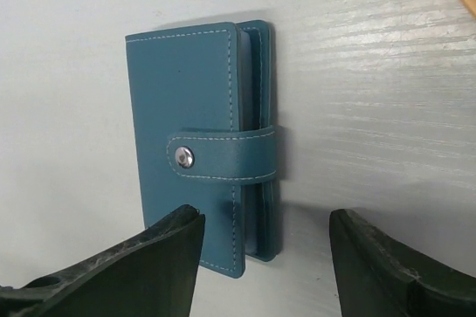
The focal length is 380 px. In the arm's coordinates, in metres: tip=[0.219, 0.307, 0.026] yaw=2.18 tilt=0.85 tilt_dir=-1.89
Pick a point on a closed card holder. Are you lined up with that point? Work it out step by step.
Closed card holder: pixel (185, 86)
Going straight down, the gripper lands at: (291, 204)
Error right in the image ≈ -0.040 m
Error up in the image ≈ 0.050 m
Image right, in the arm's axes = (cos(yaw), sin(yaw)) = (cos(2.18), sin(2.18)) = (-0.572, 0.820)
Image up, in the arm's axes = (-sin(yaw), cos(yaw)) = (-0.820, -0.572)
Move = error right * image right + error up * image up = -0.040 * (-0.572, 0.820) + 0.050 * (-0.820, -0.572) = (-0.018, -0.061) m
New position = tip + move = (0.219, 0.307) + (-0.018, -0.061) = (0.201, 0.246) m
Length of the move = sqrt((-0.018)^2 + (-0.061)^2) = 0.064 m
Lined up (within 0.02 m)? 0.064 >= 0.02, so no
